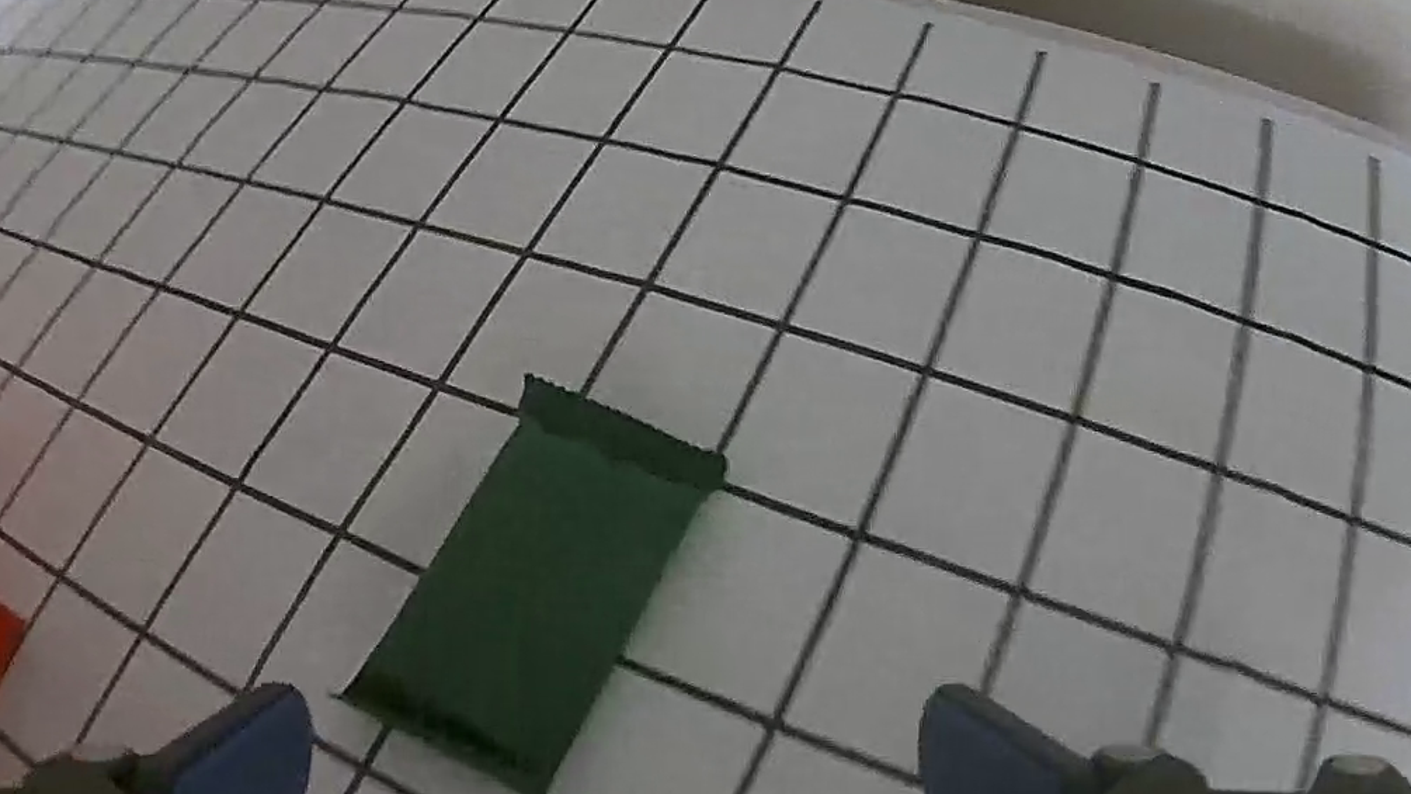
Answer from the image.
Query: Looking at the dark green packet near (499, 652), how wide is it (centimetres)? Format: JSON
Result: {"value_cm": 4.7}
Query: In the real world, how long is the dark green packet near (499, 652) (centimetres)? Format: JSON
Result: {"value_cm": 8.5}
